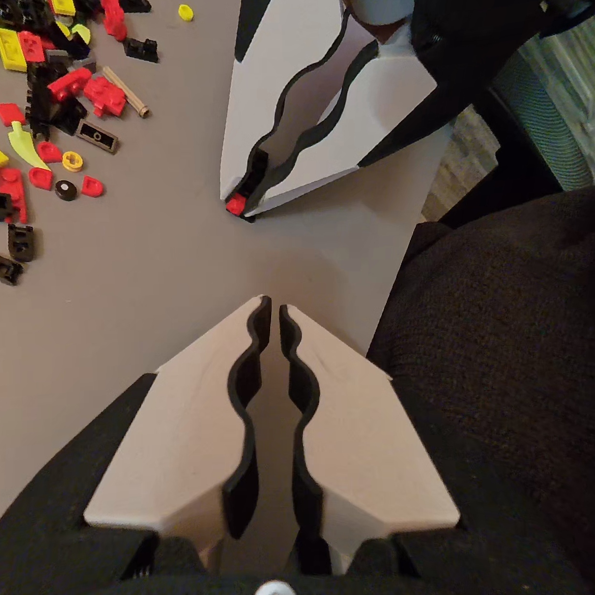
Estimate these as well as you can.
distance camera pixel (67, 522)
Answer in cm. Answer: 5.8 centimeters
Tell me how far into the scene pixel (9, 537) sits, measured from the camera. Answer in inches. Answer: 2.2 inches
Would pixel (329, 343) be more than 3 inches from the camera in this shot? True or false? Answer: true
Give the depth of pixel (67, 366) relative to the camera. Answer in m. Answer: 0.143 meters
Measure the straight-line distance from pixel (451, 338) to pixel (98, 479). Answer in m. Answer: 0.191 meters
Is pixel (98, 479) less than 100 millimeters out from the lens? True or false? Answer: true
